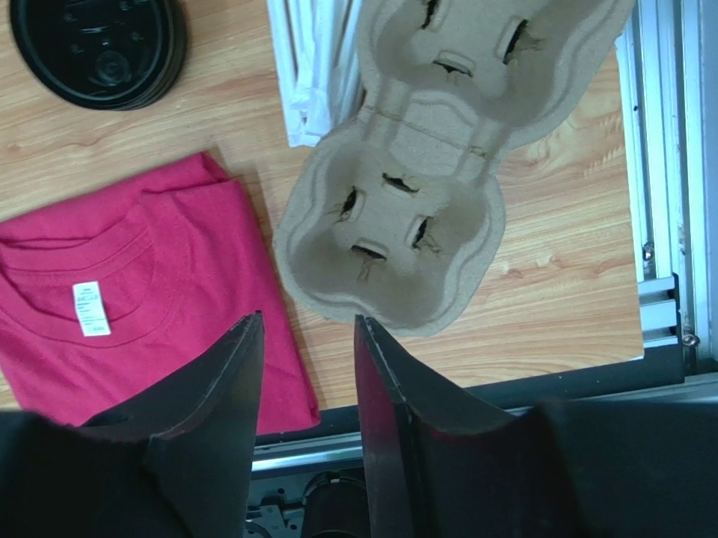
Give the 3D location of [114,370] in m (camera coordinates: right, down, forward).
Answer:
(-0.196, 0.081, 0.368)

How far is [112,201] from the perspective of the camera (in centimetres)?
32.4

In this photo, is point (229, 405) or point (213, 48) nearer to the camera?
point (229, 405)

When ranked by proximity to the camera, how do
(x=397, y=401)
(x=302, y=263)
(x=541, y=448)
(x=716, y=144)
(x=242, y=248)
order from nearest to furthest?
(x=541, y=448), (x=397, y=401), (x=302, y=263), (x=242, y=248), (x=716, y=144)

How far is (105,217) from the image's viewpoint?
327 mm

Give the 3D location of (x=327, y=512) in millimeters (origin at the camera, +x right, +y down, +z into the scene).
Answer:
(-24, 183, 360)

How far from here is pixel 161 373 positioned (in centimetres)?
36.7

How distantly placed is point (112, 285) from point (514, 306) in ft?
0.965

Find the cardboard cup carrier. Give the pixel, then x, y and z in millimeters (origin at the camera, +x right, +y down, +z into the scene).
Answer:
(420, 179), at (32, -47, 258)

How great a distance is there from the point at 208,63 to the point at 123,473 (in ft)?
1.046

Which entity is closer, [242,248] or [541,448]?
[541,448]

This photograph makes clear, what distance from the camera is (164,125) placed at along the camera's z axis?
32.4cm

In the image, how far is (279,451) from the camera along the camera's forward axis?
40.8cm

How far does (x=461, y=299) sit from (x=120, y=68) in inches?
9.37

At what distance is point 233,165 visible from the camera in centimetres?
33.1

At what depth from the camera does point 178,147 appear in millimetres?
328

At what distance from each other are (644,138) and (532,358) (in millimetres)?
171

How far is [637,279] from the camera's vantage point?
0.349 metres
